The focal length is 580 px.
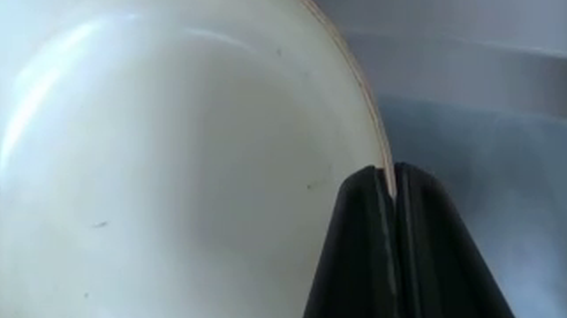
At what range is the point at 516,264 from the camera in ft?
2.87

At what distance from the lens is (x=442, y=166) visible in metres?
0.93

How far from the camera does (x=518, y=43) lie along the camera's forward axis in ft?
1.68

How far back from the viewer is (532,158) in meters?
0.88

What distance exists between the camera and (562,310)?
843 millimetres

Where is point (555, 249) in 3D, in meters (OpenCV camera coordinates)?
(0.425, 0.141, 0.855)

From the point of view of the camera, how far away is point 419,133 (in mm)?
948

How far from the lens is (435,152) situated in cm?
93.6

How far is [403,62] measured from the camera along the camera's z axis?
0.85 m

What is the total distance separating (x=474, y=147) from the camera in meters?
0.91
